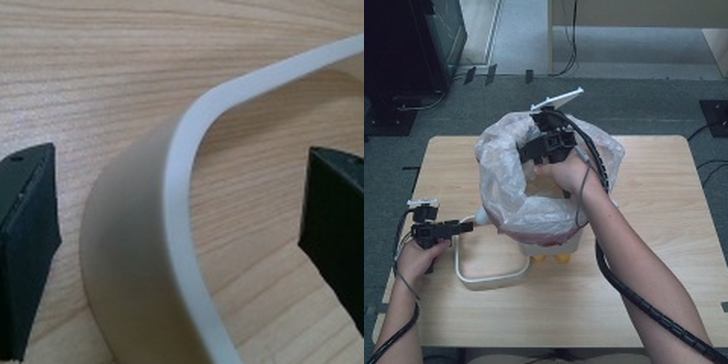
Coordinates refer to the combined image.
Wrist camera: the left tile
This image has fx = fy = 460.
Depth of the point at (220, 254) from the viewer?
[A] 133 mm [B] 234 mm [C] 76 mm
[A] 133 mm
Which one is more distant from the lens: the point at (79, 275) or the point at (260, 120)?
[A] the point at (79, 275) [B] the point at (260, 120)
[B] the point at (260, 120)
What's the distance to the point at (277, 220) from the camera position?
[A] 151 mm [B] 221 mm
[A] 151 mm
Depth reading at the point at (122, 62)?
[A] 72 mm [B] 252 mm [C] 134 mm
[C] 134 mm
